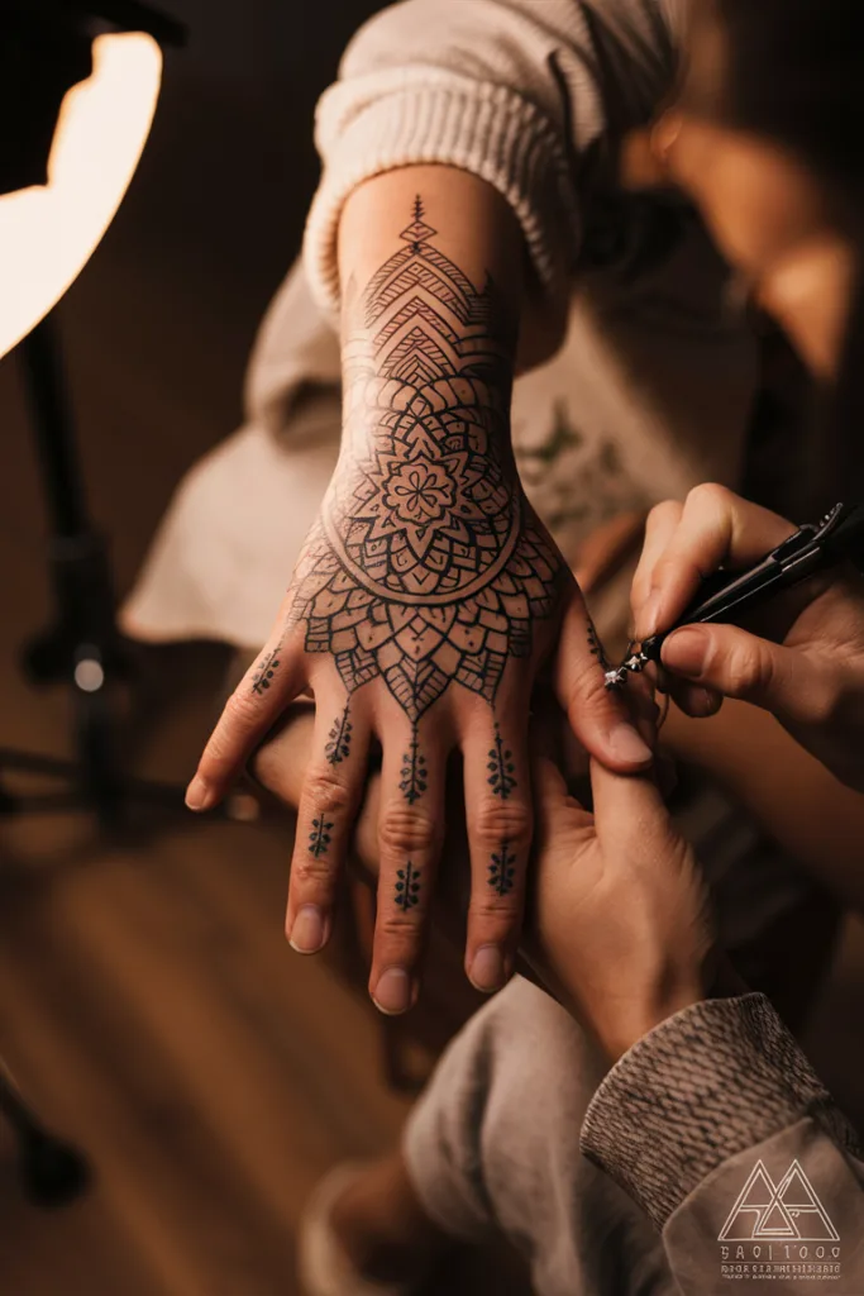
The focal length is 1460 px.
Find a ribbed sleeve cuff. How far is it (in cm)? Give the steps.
Location: (443, 141)
Edges: (319, 148), (571, 179)
Size in the image = sqrt((571 - 319)^2 + (179 - 148)^2) = 254 px
Actual size: about 10.0 cm
Distance = focal length * actual size / size in the image = 1460 * 10.0 / 254 = 57.5 cm
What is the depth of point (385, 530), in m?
0.51
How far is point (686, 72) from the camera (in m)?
0.59
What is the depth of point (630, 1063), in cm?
44.7
